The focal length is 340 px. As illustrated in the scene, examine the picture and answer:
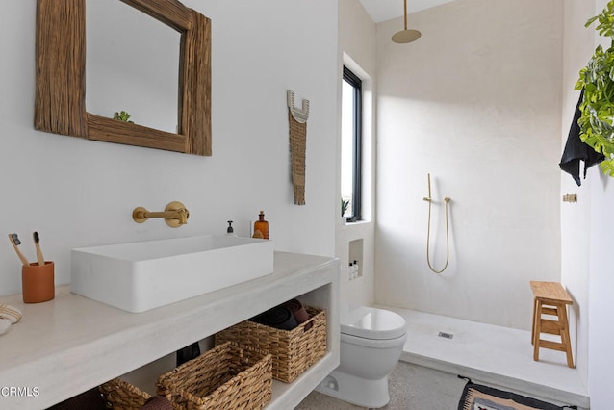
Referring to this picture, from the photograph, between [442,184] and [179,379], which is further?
[442,184]

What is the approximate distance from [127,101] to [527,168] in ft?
9.44

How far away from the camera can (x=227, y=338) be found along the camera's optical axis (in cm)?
117

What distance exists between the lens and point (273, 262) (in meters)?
1.11

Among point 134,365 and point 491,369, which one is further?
point 491,369

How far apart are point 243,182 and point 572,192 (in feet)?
7.06

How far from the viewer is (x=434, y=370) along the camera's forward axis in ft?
7.32

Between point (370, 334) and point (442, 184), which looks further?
point (442, 184)

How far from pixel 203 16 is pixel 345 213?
2208 mm

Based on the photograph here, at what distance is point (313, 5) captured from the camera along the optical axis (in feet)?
6.28

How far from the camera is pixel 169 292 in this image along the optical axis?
0.73 m

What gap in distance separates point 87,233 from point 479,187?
288 centimetres

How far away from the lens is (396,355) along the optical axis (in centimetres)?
176

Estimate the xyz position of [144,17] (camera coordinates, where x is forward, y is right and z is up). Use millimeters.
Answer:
(1061, -512, 591)

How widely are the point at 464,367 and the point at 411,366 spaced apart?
33 cm

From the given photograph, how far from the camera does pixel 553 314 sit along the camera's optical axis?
222 cm

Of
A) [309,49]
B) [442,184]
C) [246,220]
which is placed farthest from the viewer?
[442,184]

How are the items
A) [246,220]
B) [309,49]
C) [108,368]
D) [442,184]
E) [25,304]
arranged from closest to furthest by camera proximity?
[108,368] < [25,304] < [246,220] < [309,49] < [442,184]

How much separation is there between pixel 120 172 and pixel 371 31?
3017 millimetres

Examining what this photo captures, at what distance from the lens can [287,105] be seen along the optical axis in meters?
1.71

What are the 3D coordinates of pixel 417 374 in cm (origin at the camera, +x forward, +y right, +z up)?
(219, 72, -110)

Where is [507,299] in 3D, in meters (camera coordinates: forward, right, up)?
(2.79, 1.67, -0.79)

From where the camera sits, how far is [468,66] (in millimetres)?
2932
